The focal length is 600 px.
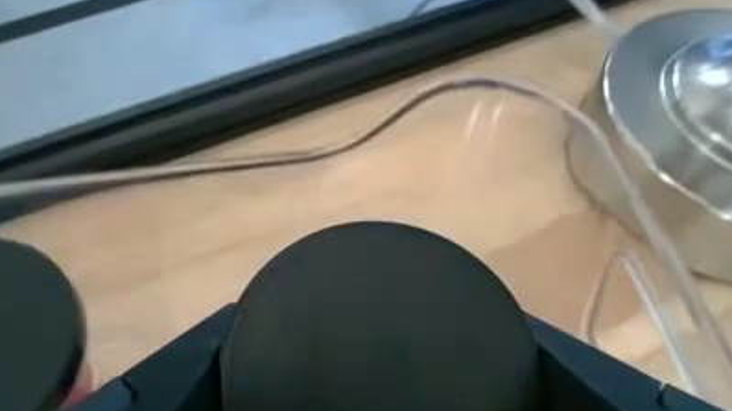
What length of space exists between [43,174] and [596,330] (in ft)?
0.75

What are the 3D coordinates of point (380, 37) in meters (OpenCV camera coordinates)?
(0.006, -0.080, 0.292)

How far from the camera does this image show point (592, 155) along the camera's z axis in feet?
0.87

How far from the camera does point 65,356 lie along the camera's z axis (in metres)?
0.10

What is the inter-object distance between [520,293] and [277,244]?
9.8 cm

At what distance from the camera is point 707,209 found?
23.1 cm

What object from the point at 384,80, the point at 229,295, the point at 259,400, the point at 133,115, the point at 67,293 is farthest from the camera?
the point at 384,80

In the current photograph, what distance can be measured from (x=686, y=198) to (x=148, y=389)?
0.725 ft

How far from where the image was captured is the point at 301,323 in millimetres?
84

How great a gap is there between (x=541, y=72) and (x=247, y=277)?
18.2cm

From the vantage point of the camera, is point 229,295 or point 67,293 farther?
point 229,295

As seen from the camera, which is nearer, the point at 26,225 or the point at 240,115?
the point at 26,225

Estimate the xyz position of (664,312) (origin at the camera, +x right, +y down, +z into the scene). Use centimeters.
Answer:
(11.5, 4.2, 24.1)

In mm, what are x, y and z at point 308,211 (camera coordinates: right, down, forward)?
(-25, 3, 251)

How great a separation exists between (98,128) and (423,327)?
207 mm

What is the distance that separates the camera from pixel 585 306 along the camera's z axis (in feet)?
0.78

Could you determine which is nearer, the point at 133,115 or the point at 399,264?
the point at 399,264

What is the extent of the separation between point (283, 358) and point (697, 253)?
0.22 metres

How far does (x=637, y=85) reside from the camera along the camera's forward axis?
0.26 meters

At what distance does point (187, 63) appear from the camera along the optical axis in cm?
145.2

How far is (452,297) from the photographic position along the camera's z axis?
0.09m

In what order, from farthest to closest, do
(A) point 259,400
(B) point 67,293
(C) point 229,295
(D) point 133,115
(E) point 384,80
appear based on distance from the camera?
1. (E) point 384,80
2. (D) point 133,115
3. (C) point 229,295
4. (B) point 67,293
5. (A) point 259,400

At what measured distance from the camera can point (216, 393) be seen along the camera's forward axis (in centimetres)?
7.9
